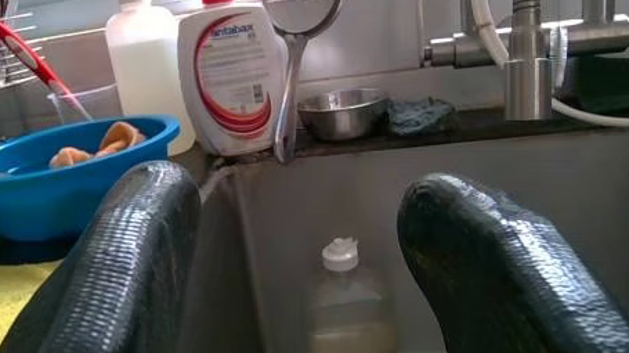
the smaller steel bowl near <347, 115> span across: 7.6 cm.
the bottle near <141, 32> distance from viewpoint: 50.7 cm.
